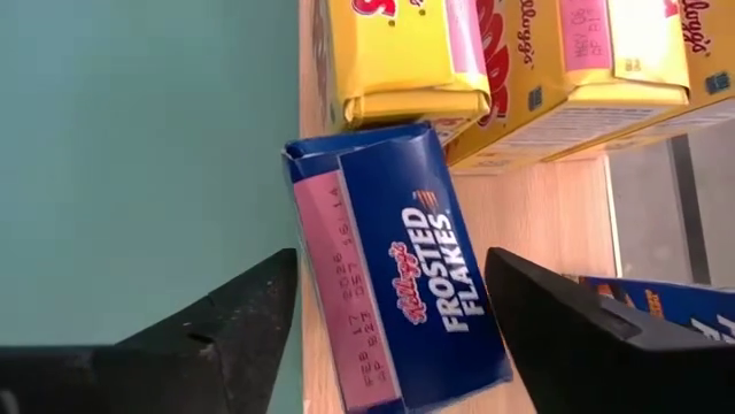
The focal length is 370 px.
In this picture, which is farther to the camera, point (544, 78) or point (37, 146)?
point (37, 146)

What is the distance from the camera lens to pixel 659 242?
1264 millimetres

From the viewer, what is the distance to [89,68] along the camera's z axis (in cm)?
24.0

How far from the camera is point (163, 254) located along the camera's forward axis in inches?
9.26

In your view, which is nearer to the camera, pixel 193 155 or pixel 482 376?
pixel 482 376

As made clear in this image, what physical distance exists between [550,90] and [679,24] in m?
0.044

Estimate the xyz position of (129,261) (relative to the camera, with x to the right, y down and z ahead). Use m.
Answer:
(-0.148, 0.035, 0.231)

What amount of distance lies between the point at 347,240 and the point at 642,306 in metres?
0.160

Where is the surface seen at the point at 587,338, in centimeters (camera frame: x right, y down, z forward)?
(3.9, 2.4, 6.5)

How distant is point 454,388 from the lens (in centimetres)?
8.6

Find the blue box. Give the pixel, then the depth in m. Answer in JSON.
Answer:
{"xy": [396, 276], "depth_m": 0.086}

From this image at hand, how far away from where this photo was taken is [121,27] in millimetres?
246

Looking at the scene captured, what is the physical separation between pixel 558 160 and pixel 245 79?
21.3 cm

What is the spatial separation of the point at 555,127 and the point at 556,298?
78 millimetres

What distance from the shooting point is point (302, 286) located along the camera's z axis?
206 millimetres

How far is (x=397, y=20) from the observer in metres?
0.094

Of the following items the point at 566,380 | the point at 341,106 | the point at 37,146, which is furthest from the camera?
the point at 37,146

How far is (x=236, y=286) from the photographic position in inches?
3.14
